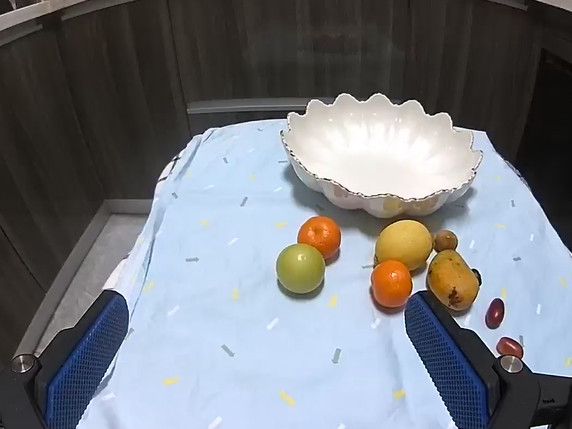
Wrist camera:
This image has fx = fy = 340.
[request] To shove the lemon toward the middle of the image, which side of it do you press on, left or right?
[reply] Right
[request] Want the lemon closer to the image centre? Push it from which side, left or right?
[reply] Right
